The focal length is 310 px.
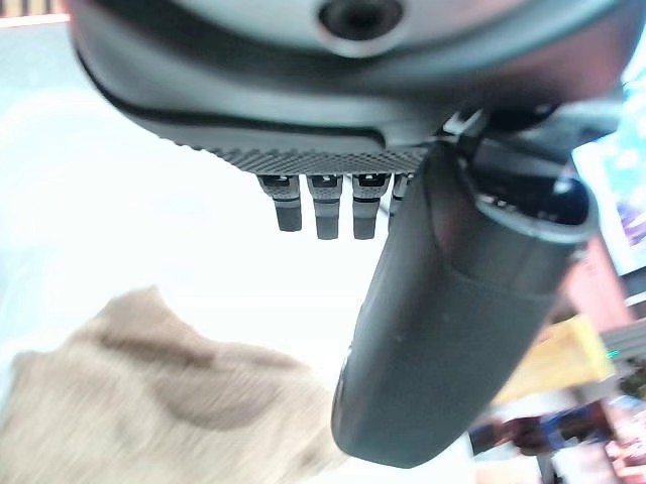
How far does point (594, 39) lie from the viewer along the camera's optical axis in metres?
0.043

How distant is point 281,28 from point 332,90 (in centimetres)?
1.1

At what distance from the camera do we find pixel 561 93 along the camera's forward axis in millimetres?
48

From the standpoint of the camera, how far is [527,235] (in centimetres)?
4.7

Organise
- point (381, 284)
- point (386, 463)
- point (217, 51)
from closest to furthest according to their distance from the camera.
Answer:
1. point (217, 51)
2. point (381, 284)
3. point (386, 463)

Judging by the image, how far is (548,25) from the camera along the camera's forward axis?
0.133 feet

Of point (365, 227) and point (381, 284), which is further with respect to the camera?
point (365, 227)

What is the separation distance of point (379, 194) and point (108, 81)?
0.107 metres

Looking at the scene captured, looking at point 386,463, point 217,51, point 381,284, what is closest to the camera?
point 217,51

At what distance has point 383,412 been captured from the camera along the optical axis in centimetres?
8.0

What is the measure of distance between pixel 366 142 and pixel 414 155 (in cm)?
1.4

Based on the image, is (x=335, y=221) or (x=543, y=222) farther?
(x=335, y=221)

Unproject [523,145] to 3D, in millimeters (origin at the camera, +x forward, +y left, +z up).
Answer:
(50, -30, 18)

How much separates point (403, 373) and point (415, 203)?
0.038m

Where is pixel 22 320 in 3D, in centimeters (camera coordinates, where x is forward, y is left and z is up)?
(15.7, 16.4, -3.5)

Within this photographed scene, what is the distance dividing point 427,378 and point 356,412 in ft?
0.094

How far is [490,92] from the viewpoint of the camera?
0.048m

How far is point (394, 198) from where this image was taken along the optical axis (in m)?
0.139

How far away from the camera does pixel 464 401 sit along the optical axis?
0.070m

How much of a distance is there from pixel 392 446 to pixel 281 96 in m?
0.092

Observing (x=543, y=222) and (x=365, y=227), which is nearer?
(x=543, y=222)

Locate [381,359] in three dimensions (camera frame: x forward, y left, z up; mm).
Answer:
(70, -10, -24)

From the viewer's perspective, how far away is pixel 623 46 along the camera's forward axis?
4.3cm
